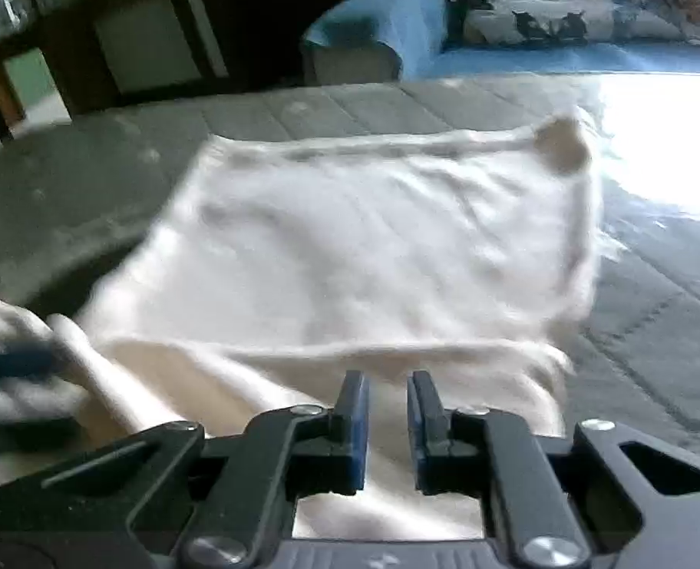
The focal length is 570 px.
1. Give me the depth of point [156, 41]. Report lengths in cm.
The depth of point [156, 41] is 251.2 cm.
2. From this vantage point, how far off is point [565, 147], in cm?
The camera is separated from point [565, 147] by 32.1 cm.
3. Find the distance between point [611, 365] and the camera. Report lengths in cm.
Along the camera's viewing axis, point [611, 365] is 20.7 cm out.
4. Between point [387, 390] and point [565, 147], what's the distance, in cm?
Point [387, 390] and point [565, 147] sit about 19.8 cm from each other.
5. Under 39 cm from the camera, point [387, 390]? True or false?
true
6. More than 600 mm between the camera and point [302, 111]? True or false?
false
